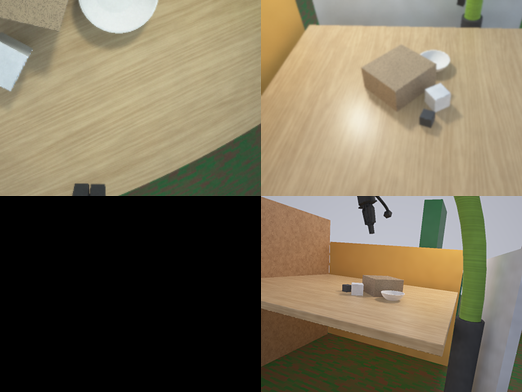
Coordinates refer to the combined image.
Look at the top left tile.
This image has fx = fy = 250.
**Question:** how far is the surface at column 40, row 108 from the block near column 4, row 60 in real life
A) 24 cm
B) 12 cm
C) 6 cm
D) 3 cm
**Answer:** B

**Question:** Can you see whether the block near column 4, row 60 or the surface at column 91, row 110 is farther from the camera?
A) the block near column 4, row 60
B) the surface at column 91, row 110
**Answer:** B

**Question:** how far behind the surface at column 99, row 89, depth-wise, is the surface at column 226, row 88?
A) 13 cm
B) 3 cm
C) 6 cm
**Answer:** C

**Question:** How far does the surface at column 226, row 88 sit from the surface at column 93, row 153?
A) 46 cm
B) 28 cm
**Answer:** B

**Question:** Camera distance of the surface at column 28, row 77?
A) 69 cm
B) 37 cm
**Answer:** B

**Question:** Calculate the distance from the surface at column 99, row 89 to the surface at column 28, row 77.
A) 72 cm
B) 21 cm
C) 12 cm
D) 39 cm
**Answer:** C

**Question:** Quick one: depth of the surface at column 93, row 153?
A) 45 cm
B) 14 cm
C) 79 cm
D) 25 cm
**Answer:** A

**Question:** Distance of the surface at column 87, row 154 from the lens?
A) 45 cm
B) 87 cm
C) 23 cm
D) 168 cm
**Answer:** A

